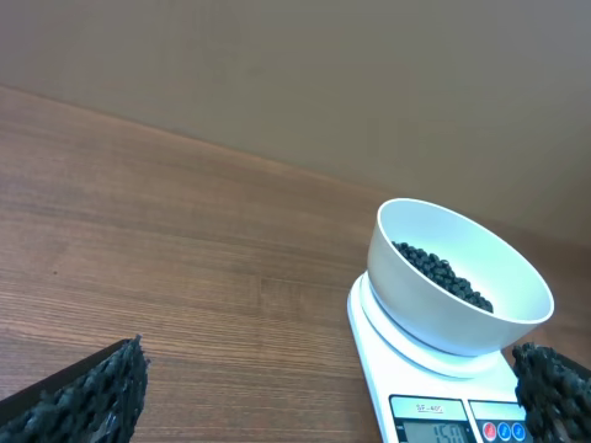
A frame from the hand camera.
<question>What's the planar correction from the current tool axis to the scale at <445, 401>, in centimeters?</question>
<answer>Right 7.9 centimeters, down 18.2 centimeters.</answer>
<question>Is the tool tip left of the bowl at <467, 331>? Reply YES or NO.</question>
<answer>YES.</answer>
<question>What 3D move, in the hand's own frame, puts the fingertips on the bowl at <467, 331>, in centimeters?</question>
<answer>Right 9.1 centimeters, down 12.4 centimeters, forward 15.2 centimeters.</answer>
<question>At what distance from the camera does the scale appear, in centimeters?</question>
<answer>30.1 centimeters.</answer>
